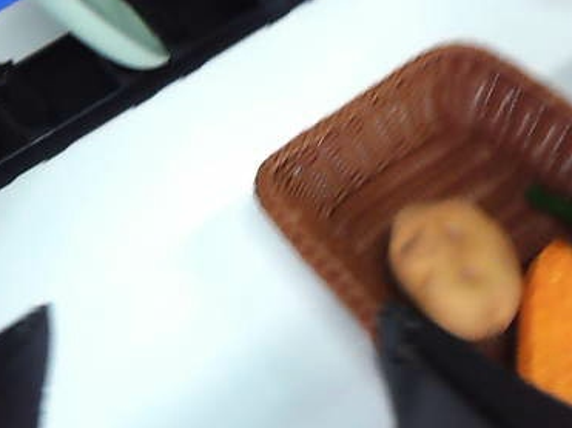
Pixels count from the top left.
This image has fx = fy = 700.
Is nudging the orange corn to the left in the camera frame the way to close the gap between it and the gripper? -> yes
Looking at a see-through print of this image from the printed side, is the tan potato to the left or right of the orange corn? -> left
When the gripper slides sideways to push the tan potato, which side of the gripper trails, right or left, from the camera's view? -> left
